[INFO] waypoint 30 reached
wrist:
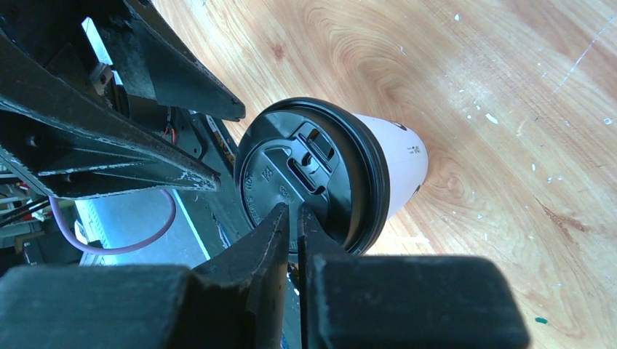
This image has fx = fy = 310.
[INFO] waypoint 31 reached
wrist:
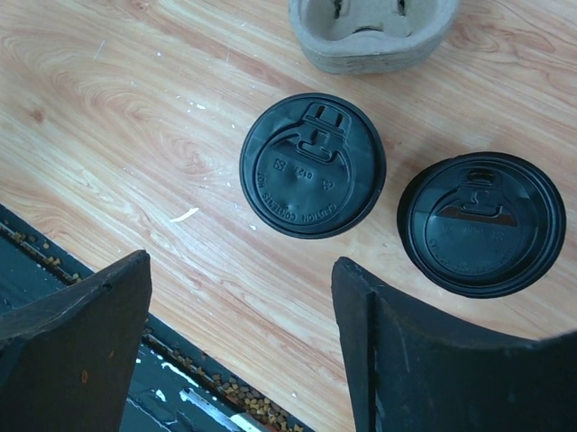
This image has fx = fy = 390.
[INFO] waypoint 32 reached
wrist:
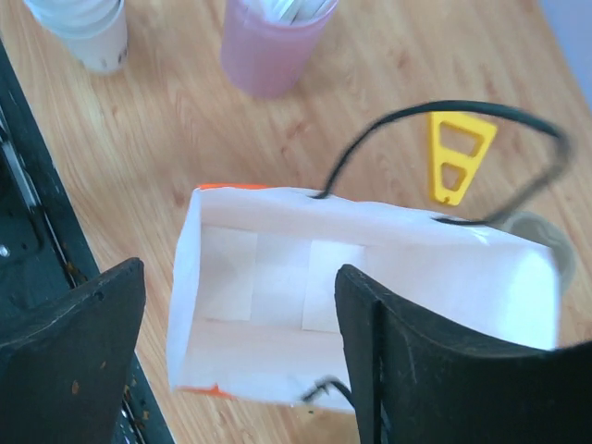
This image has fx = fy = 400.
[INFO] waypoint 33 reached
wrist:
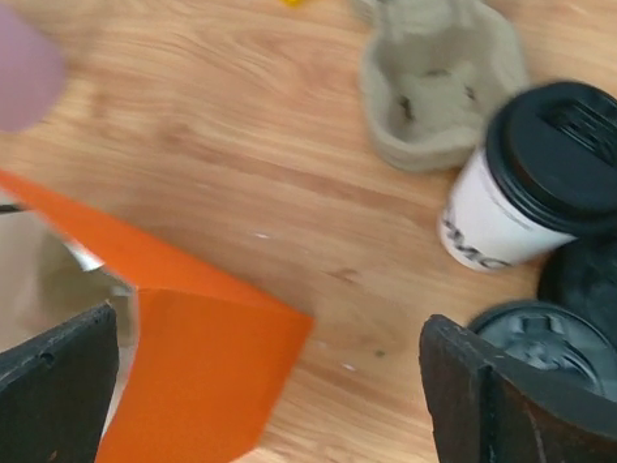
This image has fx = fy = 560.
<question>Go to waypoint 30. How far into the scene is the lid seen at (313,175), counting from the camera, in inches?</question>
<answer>Approximately 5.6 inches.</answer>
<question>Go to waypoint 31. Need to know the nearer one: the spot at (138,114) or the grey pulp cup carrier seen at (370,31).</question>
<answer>That would be the grey pulp cup carrier seen at (370,31).</answer>
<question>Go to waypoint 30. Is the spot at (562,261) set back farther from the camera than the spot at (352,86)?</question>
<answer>no</answer>
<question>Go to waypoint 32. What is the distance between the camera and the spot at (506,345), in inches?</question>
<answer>3.1 inches or so.</answer>
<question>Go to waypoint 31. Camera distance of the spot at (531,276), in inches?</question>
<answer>Approximately 9.9 inches.</answer>
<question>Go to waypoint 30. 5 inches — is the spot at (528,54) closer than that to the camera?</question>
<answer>no</answer>
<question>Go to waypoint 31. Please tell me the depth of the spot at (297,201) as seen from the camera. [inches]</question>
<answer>The spot at (297,201) sits about 9.2 inches away.</answer>
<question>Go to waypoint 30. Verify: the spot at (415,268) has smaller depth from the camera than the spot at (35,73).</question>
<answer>yes</answer>
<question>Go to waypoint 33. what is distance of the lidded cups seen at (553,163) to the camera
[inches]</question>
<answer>Approximately 11.6 inches.</answer>
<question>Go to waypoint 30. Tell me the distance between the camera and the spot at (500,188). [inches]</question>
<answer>Looks like 7.9 inches.</answer>
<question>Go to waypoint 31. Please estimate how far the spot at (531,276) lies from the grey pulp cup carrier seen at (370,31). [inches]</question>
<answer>Approximately 7.3 inches.</answer>
